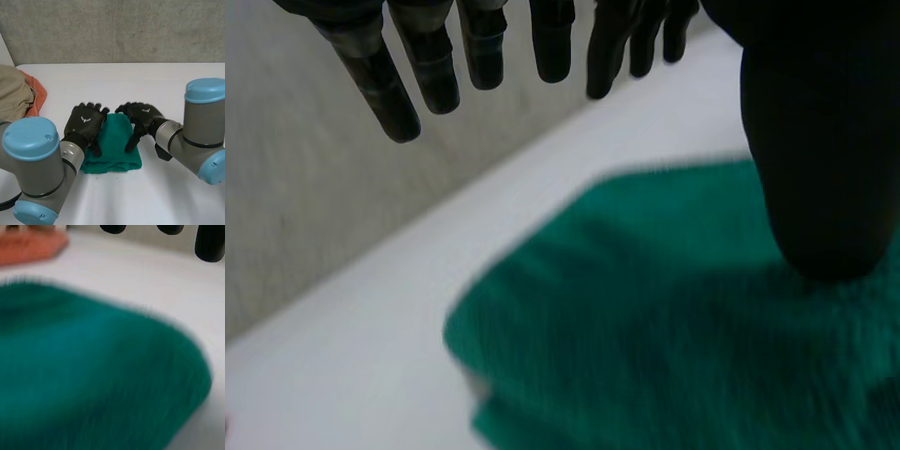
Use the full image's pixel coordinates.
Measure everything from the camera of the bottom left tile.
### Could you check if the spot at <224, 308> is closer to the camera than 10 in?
No.

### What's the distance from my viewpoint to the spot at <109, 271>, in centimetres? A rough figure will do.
52 cm or so.

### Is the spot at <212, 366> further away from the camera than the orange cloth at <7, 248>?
No.

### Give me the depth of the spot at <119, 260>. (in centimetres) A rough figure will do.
60 cm.

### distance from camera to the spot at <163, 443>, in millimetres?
Depth: 193 mm.

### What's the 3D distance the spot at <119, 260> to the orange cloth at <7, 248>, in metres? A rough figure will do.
Somewhere around 0.19 m.

